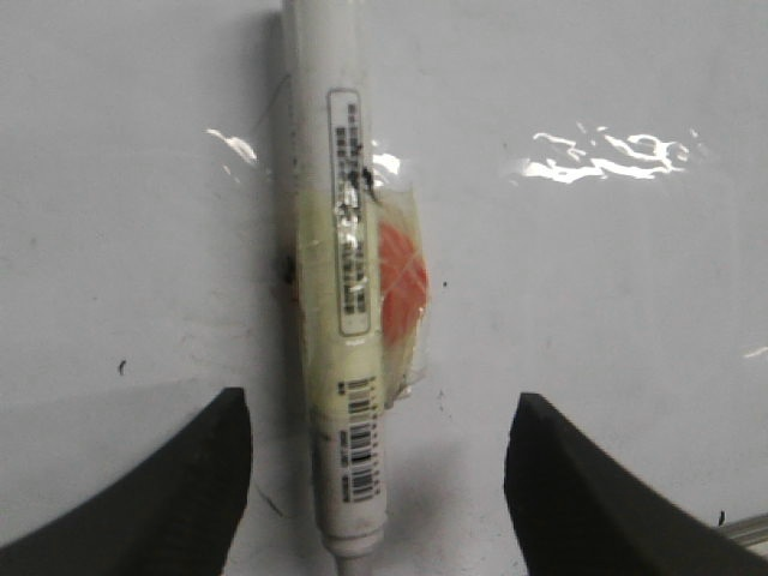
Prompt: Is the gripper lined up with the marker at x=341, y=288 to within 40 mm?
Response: yes

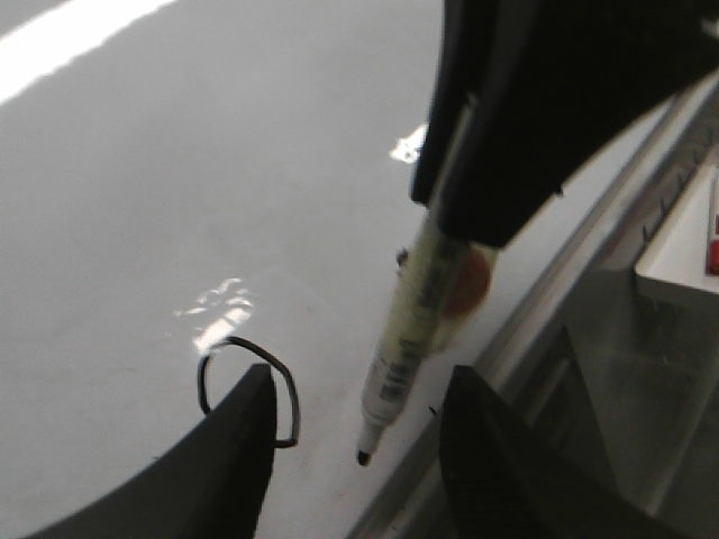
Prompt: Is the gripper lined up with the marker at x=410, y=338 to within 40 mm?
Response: yes

